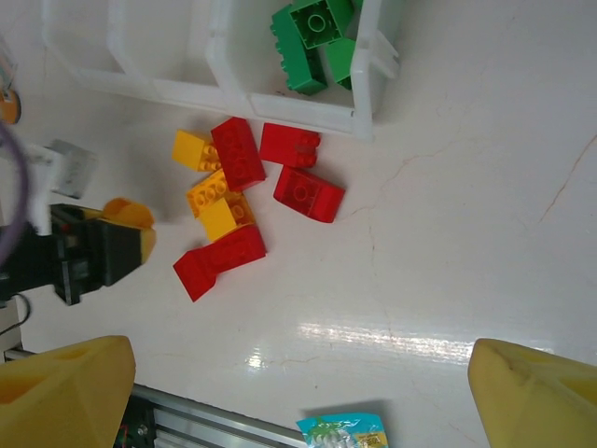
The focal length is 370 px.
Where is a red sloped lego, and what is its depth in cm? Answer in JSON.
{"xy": [235, 145], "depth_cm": 34.6}
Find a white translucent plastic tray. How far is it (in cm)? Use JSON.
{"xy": [196, 53], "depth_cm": 37.7}
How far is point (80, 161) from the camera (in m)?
0.303
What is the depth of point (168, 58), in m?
0.366
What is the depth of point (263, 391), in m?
0.392
